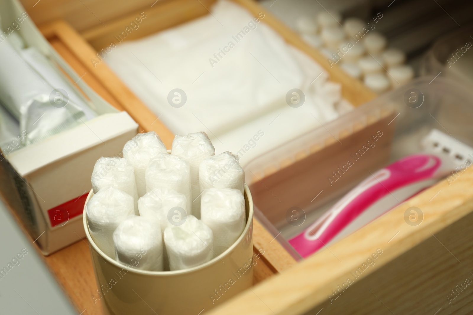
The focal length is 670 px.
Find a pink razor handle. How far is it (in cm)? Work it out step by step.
Pixel: (364, 200)
Edge pixels: (294, 248), (435, 156)
Size in the image = sqrt((435 - 294)**2 + (248 - 156)**2) = 168 px
Physical size ~ 7.5 cm
Depth = focal length * physical size / size in the image = 670 * 7.5 / 168 = 29.9 cm
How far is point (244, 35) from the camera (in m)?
0.38
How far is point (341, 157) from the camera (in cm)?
32.6
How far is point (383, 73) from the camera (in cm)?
38.2
